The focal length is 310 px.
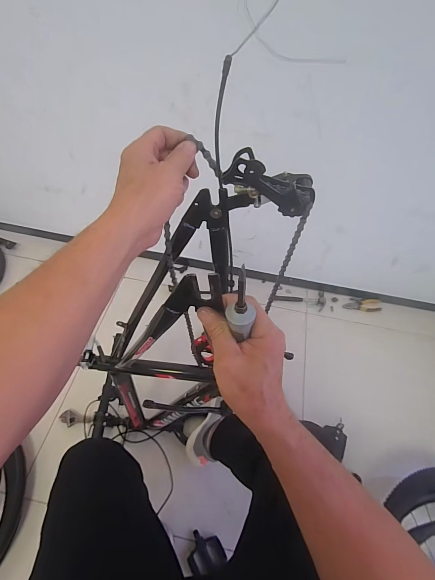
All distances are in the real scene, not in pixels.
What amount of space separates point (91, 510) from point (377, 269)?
114.6 cm

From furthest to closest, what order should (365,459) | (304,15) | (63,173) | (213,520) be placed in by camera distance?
(63,173) → (365,459) → (213,520) → (304,15)

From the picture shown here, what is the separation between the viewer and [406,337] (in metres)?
1.31

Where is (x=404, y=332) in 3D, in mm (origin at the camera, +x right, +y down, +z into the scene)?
(782, 173, 1310)

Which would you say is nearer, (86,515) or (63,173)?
(86,515)

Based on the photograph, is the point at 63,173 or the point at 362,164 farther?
the point at 63,173

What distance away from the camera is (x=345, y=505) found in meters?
0.28

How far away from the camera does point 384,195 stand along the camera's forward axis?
3.496 ft

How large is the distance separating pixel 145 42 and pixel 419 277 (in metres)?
1.22

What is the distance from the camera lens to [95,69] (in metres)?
0.84

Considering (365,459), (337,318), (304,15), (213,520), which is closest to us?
(304,15)

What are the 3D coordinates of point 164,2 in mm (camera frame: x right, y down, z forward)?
(-130, -722, 762)

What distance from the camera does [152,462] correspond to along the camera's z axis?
0.95 metres

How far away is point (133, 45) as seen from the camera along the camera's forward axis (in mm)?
808

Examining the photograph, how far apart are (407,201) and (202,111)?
2.458 feet

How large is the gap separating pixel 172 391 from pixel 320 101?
1041 mm

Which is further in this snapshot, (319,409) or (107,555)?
(319,409)

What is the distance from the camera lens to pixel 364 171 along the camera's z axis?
103.0 centimetres

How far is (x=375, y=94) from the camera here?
0.90m

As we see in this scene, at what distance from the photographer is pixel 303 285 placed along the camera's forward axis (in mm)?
1422

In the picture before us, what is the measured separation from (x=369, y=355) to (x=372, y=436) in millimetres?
324

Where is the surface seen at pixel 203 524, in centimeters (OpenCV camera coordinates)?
(-3.7, 65.0, 89.8)

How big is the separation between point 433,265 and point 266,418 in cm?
119.6
